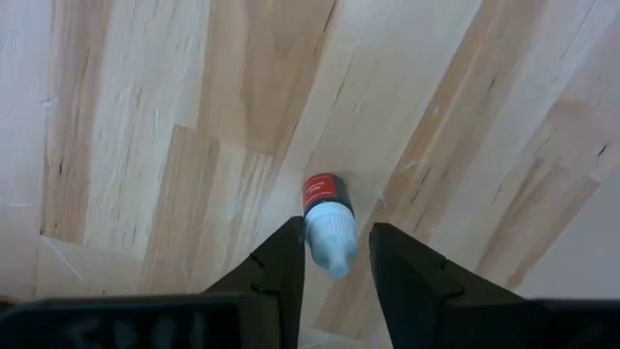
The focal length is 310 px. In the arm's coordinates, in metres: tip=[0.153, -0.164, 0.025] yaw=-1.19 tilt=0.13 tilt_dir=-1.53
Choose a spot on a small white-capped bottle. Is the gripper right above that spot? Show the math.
Small white-capped bottle: pixel (327, 208)
Going straight down, the gripper lands at: (341, 232)
Error right in the picture ≈ -0.005 m
Error up in the picture ≈ 0.009 m
Picture right, in the arm's axes = (cos(yaw), sin(yaw)) = (cos(-1.19), sin(-1.19)) = (0.372, -0.928)
Picture up, in the arm's axes = (-sin(yaw), cos(yaw)) = (0.928, 0.372)
Move = error right × picture right + error up × picture up = -0.005 × (0.372, -0.928) + 0.009 × (0.928, 0.372) = (0.006, 0.008) m
New position = tip + move = (0.153, -0.164) + (0.006, 0.008) = (0.159, -0.156) m
Distance to move = √(0.006² + 0.008²) = 0.010 m
Lined up (within 0.02 m)? 0.010 < 0.02, so yes
